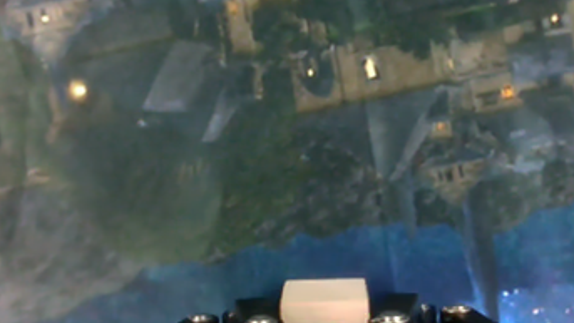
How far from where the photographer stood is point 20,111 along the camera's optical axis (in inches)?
11.12

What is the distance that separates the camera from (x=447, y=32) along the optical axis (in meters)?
0.269

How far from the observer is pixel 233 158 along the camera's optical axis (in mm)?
279

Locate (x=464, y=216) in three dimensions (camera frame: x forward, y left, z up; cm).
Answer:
(27.5, -6.5, -2.0)

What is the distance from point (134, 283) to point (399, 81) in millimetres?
123

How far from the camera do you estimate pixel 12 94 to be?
0.282 metres

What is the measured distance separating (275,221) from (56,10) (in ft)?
0.363

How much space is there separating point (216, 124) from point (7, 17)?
0.085 metres

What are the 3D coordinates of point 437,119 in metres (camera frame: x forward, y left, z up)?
(0.272, -0.055, 0.015)

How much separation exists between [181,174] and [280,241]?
0.044 meters

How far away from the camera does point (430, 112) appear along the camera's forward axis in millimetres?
272

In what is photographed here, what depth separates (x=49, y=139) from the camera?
11.13 inches

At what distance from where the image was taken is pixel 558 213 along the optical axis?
0.273 metres

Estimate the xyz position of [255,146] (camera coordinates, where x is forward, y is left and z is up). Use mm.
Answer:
(278, 12, 6)

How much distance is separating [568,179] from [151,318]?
0.161 m

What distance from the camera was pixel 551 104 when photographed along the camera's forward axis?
269 mm

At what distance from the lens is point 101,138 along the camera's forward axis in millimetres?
281

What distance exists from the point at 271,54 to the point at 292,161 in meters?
0.040
